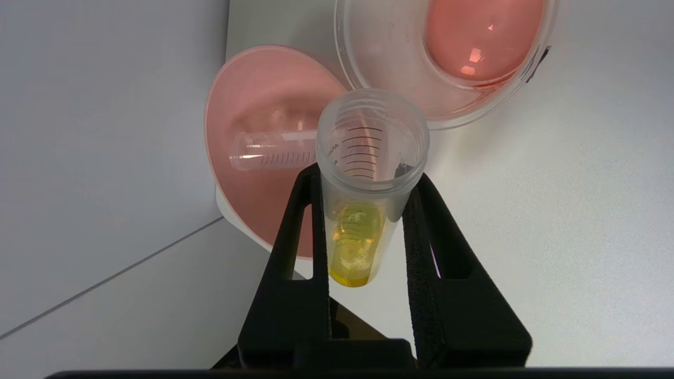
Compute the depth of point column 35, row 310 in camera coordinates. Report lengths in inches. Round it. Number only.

11

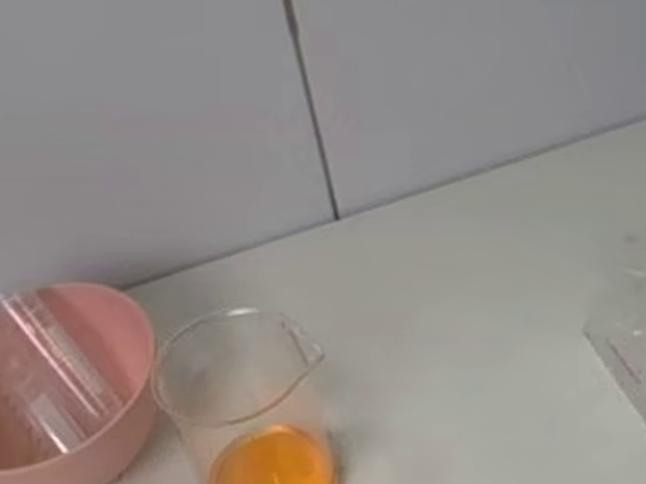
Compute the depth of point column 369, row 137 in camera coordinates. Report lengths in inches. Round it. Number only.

28

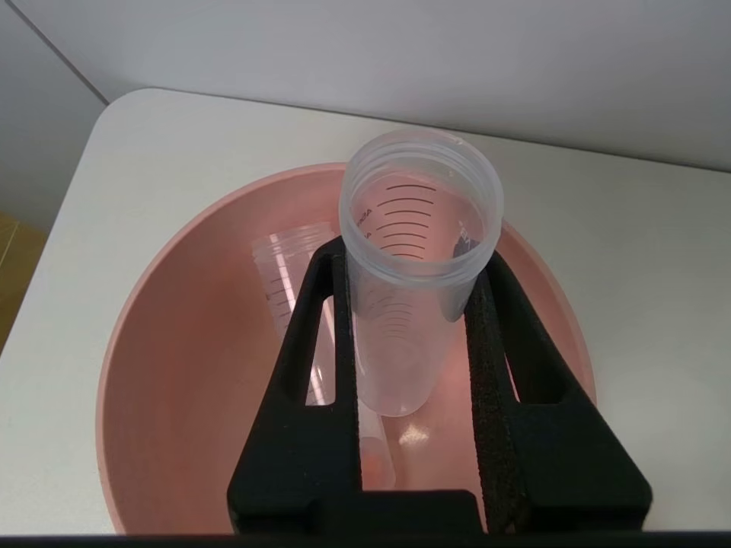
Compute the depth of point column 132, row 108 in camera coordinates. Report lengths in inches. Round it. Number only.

11

